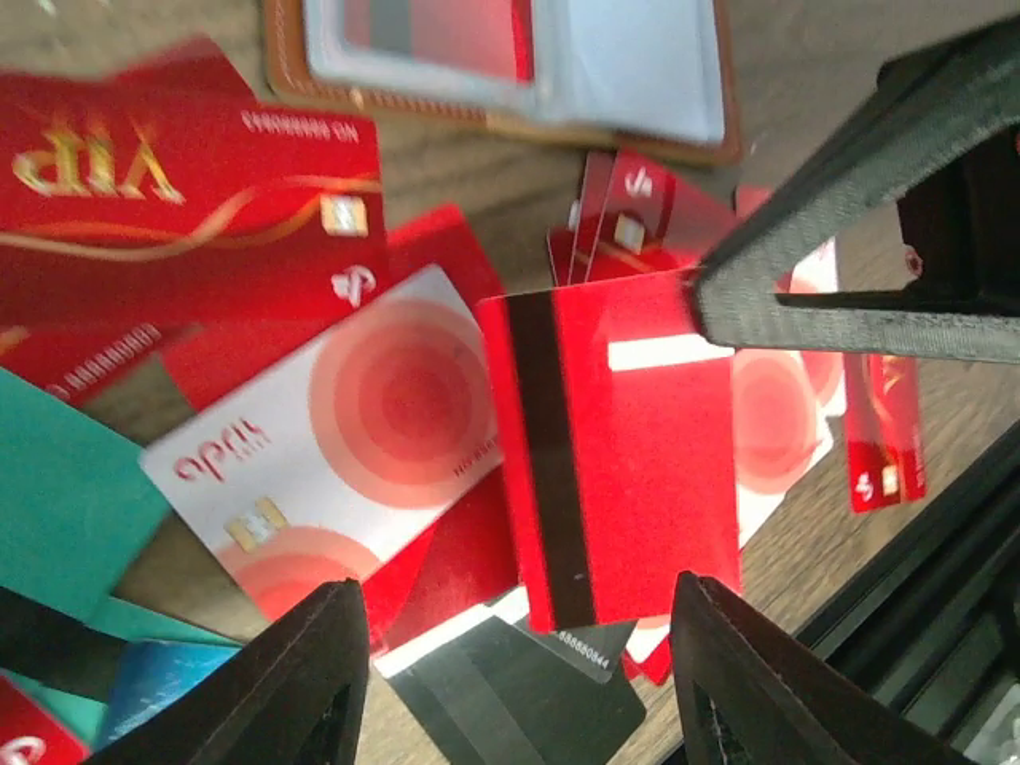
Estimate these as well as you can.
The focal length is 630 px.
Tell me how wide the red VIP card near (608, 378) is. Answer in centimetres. 5.2 cm
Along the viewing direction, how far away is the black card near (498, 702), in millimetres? 170 mm
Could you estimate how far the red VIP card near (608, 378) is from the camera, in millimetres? 137 mm
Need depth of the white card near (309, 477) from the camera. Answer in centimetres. 15.0 cm
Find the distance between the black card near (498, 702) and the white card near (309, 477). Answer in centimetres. 8.1 cm
